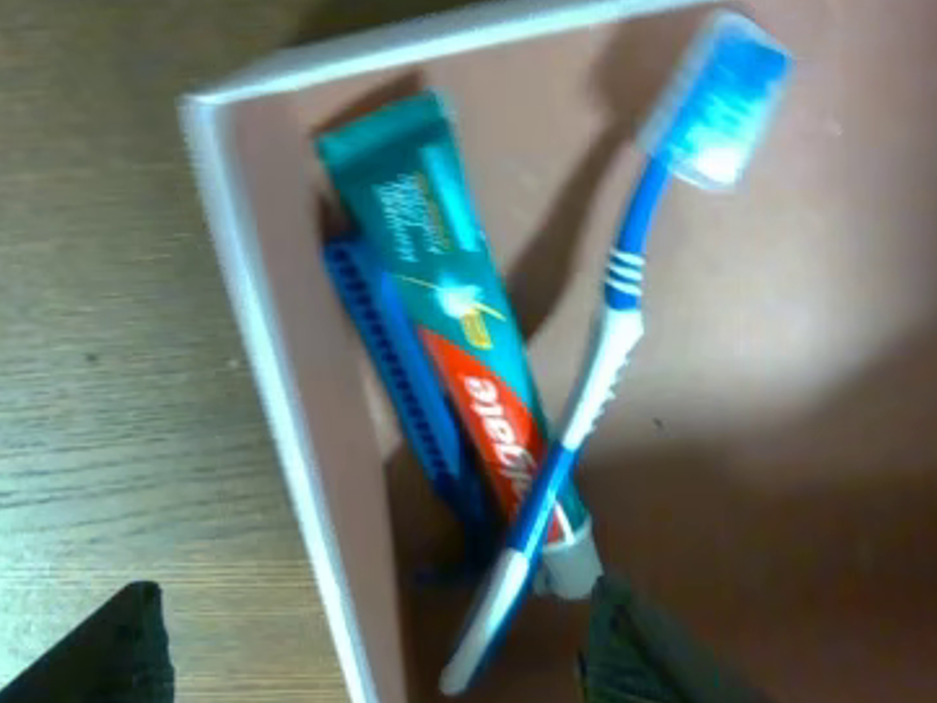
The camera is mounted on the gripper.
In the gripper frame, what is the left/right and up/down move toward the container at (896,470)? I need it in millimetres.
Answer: 149 millimetres right, 72 millimetres down
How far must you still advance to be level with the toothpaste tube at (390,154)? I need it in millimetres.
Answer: roughly 134 millimetres
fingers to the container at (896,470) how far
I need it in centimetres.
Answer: roughly 21.0 centimetres
